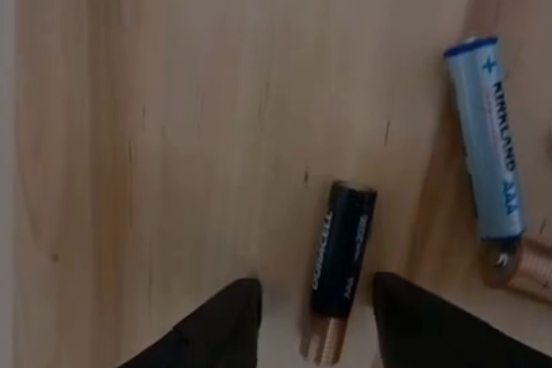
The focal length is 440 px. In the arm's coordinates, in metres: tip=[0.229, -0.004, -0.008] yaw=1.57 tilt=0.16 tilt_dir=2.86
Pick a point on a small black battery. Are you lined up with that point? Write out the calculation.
Small black battery: pixel (340, 267)
Going straight down, the gripper lands at: (312, 293)
Error right in the image ≈ 0.005 m
Error up in the image ≈ 0.009 m
Image right, in the arm's axes = (cos(yaw), sin(yaw)) = (cos(1.57), sin(1.57)) = (0.001, 1.000)
Image up, in the arm's axes = (-sin(yaw), cos(yaw)) = (-1.000, 0.001)
Move = error right * image right + error up * image up = 0.005 * (0.001, 1.000) + 0.009 * (-1.000, 0.001) = (-0.009, 0.005) m
Goal = tip + move = (0.229, -0.004) + (-0.009, 0.005) = (0.220, 0.001) m
Length of the move = sqrt((-0.009)^2 + 0.005^2) = 0.010 m
Lined up (within 0.02 m)? 0.010 < 0.02, so yes
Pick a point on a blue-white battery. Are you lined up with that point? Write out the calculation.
Blue-white battery: pixel (491, 158)
Going straight down, the gripper lands at: (312, 293)
Error right in the image ≈ 0.035 m
Error up in the image ≈ 0.034 m
Image right, in the arm's axes = (cos(yaw), sin(yaw)) = (cos(1.57), sin(1.57)) = (0.001, 1.000)
Image up, in the arm's axes = (-sin(yaw), cos(yaw)) = (-1.000, 0.001)
Move = error right * image right + error up * image up = 0.035 * (0.001, 1.000) + 0.034 * (-1.000, 0.001) = (-0.034, 0.035) m
Goal = tip + move = (0.229, -0.004) + (-0.034, 0.035) = (0.195, 0.031) m
Length of the move = sqrt((-0.034)^2 + 0.035^2) = 0.049 m
Lined up (within 0.02 m)? 0.049 >= 0.02, so no
